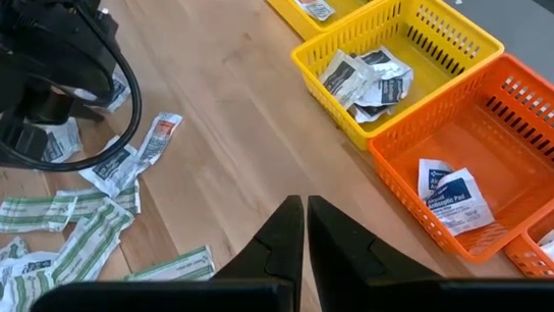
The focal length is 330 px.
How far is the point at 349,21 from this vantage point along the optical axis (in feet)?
1.02

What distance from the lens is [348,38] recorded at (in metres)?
0.33

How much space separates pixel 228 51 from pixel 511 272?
34.9 cm

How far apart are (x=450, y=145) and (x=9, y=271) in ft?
1.37

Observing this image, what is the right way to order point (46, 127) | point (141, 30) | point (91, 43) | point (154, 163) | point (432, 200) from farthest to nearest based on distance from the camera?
point (141, 30), point (46, 127), point (154, 163), point (432, 200), point (91, 43)

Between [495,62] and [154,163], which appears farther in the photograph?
[154,163]

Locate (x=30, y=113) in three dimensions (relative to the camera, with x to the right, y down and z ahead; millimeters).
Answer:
(-202, -35, 266)

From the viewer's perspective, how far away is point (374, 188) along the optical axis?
0.30 m

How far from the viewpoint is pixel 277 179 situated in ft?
1.03

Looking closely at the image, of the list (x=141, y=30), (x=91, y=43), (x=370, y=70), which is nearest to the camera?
(x=91, y=43)

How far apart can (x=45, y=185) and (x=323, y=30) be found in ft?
1.05

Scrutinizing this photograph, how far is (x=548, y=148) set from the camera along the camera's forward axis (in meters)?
0.28

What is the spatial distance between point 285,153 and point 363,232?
24.8cm

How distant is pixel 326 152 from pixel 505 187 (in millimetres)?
158

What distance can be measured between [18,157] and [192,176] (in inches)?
5.46

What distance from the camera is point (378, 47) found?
0.36m

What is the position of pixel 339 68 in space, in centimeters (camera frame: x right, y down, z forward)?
(6.3, -8.7, 32.7)

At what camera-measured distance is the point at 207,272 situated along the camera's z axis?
28.2cm

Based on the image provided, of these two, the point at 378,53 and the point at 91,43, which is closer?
the point at 91,43

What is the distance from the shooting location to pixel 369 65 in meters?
0.31

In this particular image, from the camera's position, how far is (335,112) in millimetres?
298

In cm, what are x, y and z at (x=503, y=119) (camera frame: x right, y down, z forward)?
(21.2, -3.4, 30.4)

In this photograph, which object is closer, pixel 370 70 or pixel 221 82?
pixel 370 70
